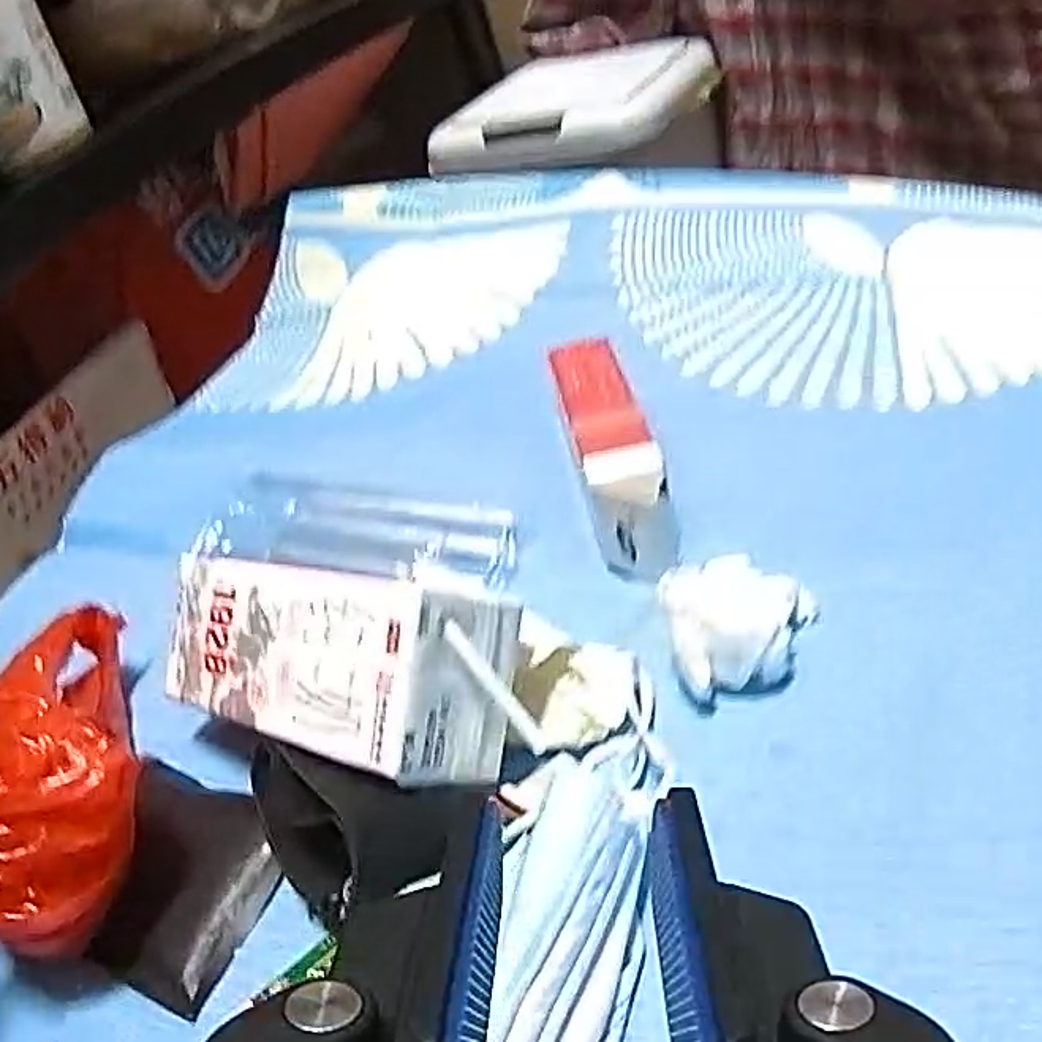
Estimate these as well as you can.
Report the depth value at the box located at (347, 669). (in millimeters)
About 241 mm.
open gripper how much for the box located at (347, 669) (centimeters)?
About 5 cm.
